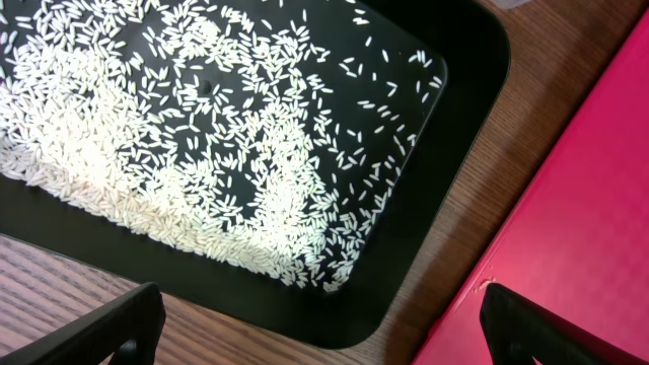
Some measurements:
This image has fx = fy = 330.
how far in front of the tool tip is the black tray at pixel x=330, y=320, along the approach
6.3 cm
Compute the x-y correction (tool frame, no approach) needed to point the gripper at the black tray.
right: 0.4 cm / down: 8.0 cm
